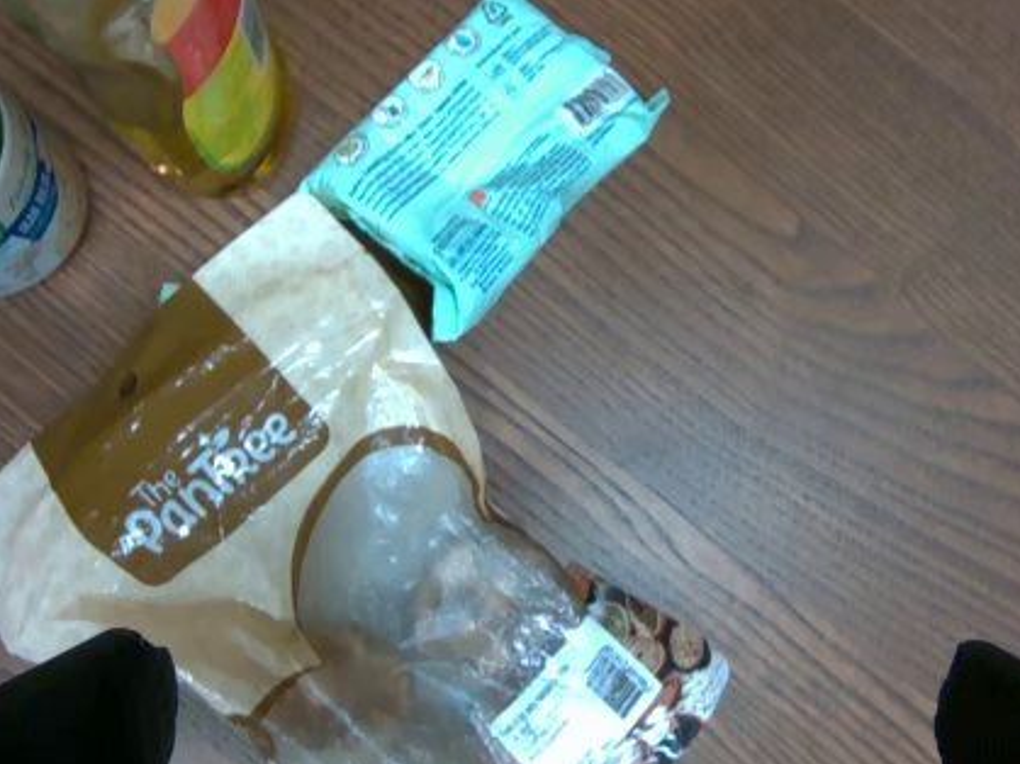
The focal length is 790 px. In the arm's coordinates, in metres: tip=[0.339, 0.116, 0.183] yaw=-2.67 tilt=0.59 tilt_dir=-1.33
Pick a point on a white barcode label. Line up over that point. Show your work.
White barcode label: at (604, 96)
Where the gripper would land: (465, 558)
Offset right in the picture: about 0.046 m
Offset up in the picture: about 0.163 m
Picture right, in the arm's axes = (cos(yaw), sin(yaw)) = (cos(-2.67), sin(-2.67)) = (-0.891, -0.454)
Picture up, in the arm's axes = (-sin(yaw), cos(yaw)) = (0.454, -0.891)
Move = offset right * picture right + offset up * picture up = 0.046 * (-0.891, -0.454) + 0.163 * (0.454, -0.891) = (0.033, -0.166) m
Target = tip + move = (0.339, 0.116) + (0.033, -0.166) = (0.372, -0.050) m
Length of the move = sqrt(0.033^2 + (-0.166)^2) = 0.169 m
Lined up already (within 0.02 m)? 0.169 >= 0.02, so no
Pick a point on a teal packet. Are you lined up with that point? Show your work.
Teal packet: at (458, 176)
Where the gripper would land: (465, 558)
Offset right in the picture: about -0.005 m
Offset up in the picture: about 0.127 m
Picture right, in the arm's axes = (cos(yaw), sin(yaw)) = (cos(-2.67), sin(-2.67)) = (-0.891, -0.454)
Picture up, in the arm's axes = (-sin(yaw), cos(yaw)) = (0.454, -0.891)
Move = offset right * picture right + offset up * picture up = -0.005 * (-0.891, -0.454) + 0.127 * (0.454, -0.891) = (0.062, -0.111) m
Target = tip + move = (0.339, 0.116) + (0.062, -0.111) = (0.401, 0.005) m
Length of the move = sqrt(0.062^2 + (-0.111)^2) = 0.127 m
Lined up (within 0.02 m)? 0.127 >= 0.02, so no
